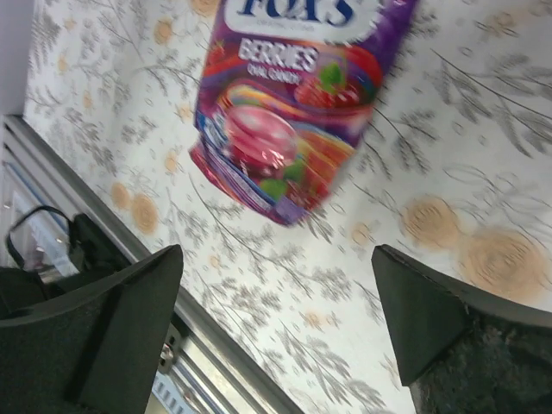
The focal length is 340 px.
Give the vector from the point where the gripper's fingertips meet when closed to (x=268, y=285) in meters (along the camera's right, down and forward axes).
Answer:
(-0.007, 0.039, 0.109)

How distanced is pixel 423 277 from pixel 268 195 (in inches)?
4.91

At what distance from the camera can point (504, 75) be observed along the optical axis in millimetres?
158

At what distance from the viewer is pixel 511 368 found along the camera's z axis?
61 mm

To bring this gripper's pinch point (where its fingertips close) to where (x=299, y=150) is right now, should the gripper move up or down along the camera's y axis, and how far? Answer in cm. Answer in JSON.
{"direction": "up", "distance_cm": 5.3}

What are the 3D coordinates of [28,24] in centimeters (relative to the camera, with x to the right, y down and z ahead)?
(-29.1, -21.6, 38.8)

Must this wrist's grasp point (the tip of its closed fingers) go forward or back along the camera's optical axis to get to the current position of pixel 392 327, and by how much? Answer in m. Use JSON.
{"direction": "back", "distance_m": 0.022}

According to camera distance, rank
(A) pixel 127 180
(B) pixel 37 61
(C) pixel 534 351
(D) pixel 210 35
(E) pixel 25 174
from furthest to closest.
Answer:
1. (E) pixel 25 174
2. (B) pixel 37 61
3. (A) pixel 127 180
4. (D) pixel 210 35
5. (C) pixel 534 351

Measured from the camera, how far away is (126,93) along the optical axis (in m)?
0.31

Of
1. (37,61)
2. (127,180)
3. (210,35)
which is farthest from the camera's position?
(37,61)

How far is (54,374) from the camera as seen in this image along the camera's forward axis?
0.07m

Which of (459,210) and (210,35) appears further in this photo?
(210,35)

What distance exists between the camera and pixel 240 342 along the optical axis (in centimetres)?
28.6

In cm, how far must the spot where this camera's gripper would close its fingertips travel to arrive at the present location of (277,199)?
6.5

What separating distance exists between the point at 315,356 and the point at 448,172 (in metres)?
0.16

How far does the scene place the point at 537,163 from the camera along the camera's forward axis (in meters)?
0.16

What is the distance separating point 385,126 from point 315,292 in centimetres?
12.0

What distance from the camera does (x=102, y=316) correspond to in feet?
0.27

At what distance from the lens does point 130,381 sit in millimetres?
99

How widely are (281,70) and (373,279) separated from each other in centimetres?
13.6

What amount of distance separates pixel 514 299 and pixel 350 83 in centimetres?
13.8

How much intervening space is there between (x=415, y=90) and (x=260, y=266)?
159mm

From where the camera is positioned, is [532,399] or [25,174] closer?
[532,399]

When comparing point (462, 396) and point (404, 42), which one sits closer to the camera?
point (462, 396)

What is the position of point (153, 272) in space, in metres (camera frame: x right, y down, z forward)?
(-0.044, 0.022, 0.117)

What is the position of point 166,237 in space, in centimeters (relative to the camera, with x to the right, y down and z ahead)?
(-10.5, 2.5, 31.5)

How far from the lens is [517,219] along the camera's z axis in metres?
0.17
